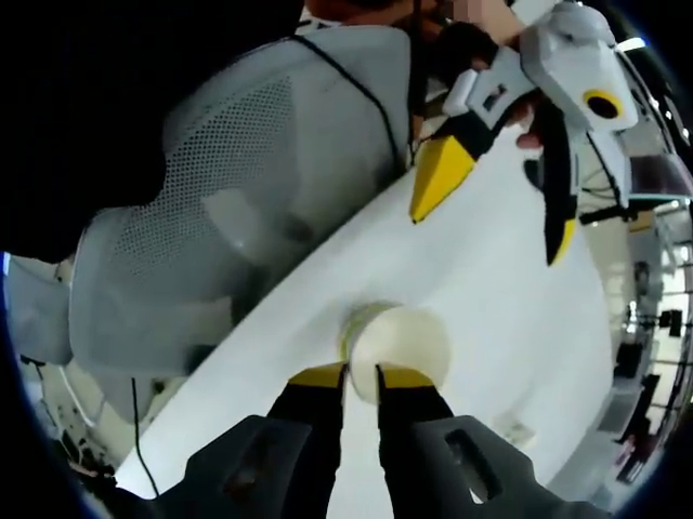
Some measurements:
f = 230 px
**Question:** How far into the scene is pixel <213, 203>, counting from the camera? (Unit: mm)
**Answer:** 160

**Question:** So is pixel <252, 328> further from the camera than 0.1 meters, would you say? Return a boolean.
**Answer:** True

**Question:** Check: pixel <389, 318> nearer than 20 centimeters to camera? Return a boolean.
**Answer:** True

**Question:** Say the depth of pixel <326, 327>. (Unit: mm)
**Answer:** 237

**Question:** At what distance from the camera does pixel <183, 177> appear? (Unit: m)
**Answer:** 0.124

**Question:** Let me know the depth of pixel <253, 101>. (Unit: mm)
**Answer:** 125

